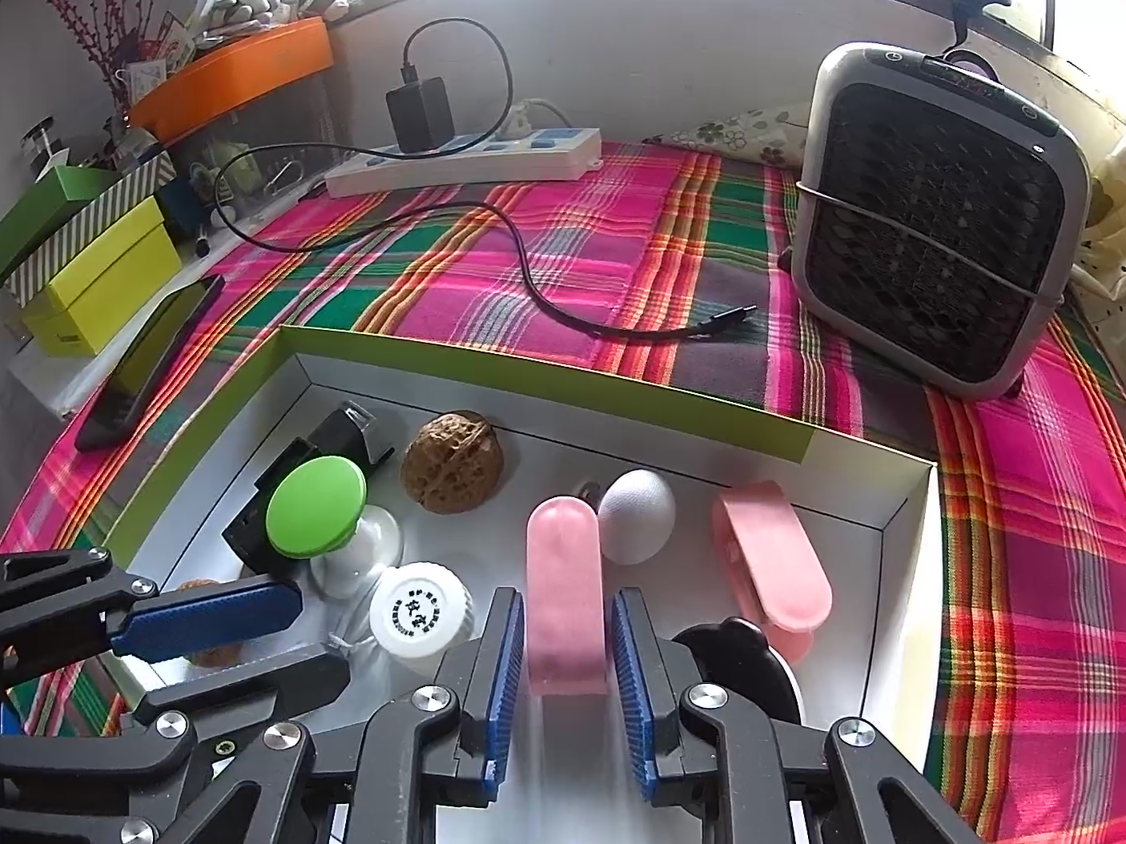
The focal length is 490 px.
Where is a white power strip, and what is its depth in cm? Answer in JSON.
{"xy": [564, 154], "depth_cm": 30.0}
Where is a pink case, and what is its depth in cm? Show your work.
Position in the image: (564, 548)
Edges: (561, 497), (567, 694)
Span in the image = √((567 - 561)² + (694 - 497)²) = 197 px
True span ≈ 4.7 cm
Distance = focal length × true span / span in the image = 490 × 4.7 / 197 = 11.7 cm
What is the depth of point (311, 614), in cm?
13.6
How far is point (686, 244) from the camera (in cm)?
24.3
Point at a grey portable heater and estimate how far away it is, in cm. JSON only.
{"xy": [942, 207], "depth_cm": 11.4}
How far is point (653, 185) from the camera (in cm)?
30.2
